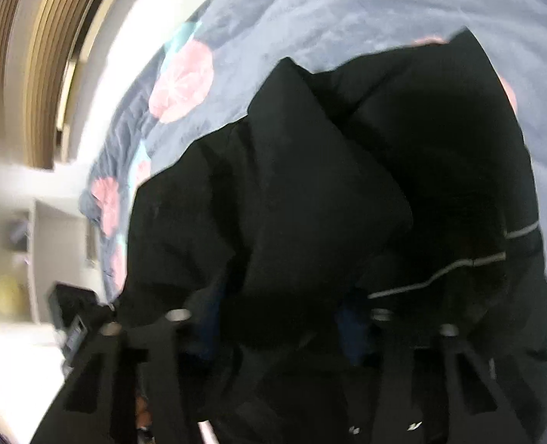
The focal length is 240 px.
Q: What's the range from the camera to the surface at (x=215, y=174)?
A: 14.9 centimetres.
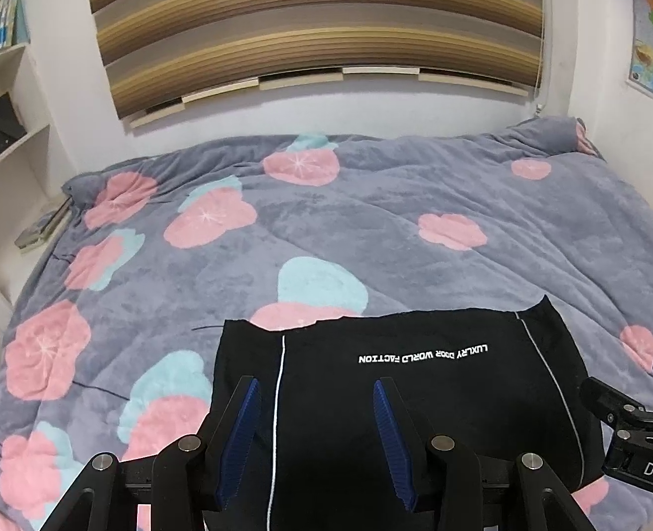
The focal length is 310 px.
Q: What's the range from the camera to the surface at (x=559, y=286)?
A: 50.3 centimetres.
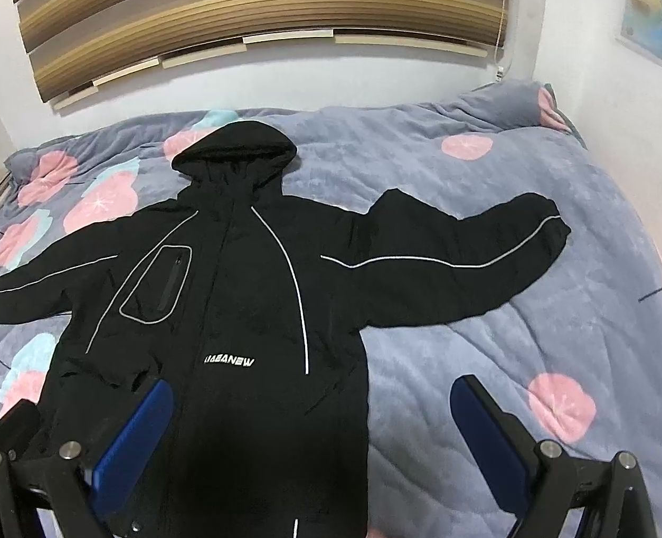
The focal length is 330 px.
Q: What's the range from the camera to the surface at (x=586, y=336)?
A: 37.6 centimetres.
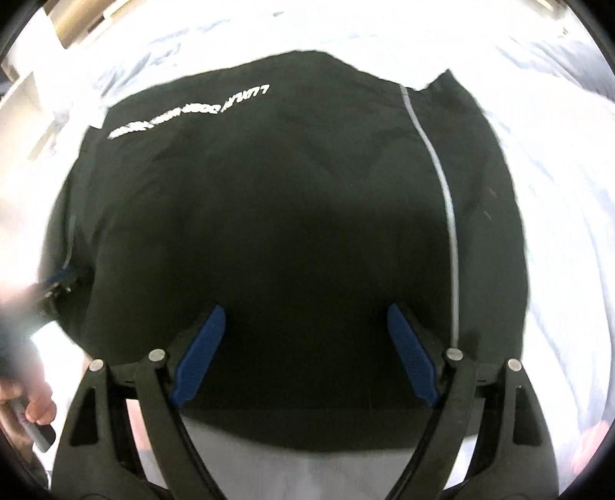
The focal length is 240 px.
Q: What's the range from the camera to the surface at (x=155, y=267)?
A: 12.6 centimetres.
